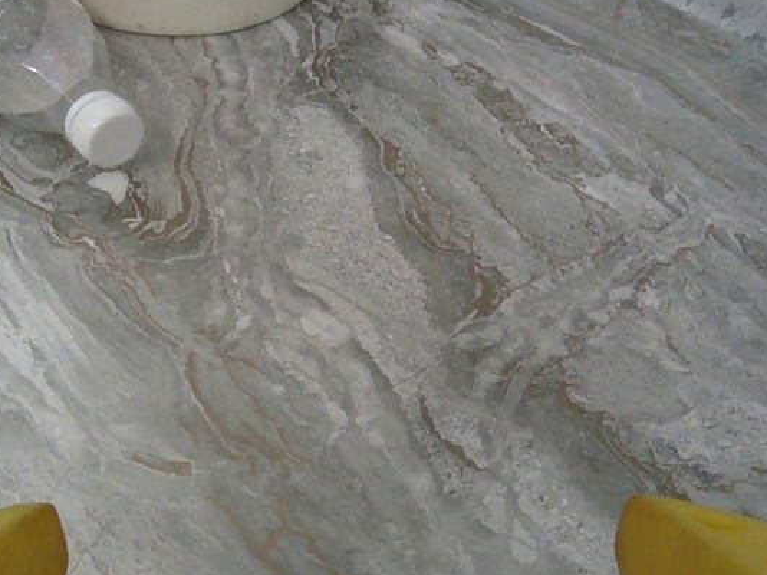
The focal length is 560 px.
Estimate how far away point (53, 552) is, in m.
0.09
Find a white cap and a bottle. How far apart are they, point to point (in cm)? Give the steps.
White cap: pixel (102, 127), depth: about 24.8 cm
Bottle: pixel (10, 28), depth: about 25.3 cm
Gap across the image: about 6.5 cm
Depth gap = 25.3 - 24.8 = 0.5 cm
Total distance = sqrt(gap across the image^2 + depth gap^2) = sqrt(6.5^2 + 0.5^2) = 6.5 cm
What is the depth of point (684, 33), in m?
0.43
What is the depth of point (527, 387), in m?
0.26
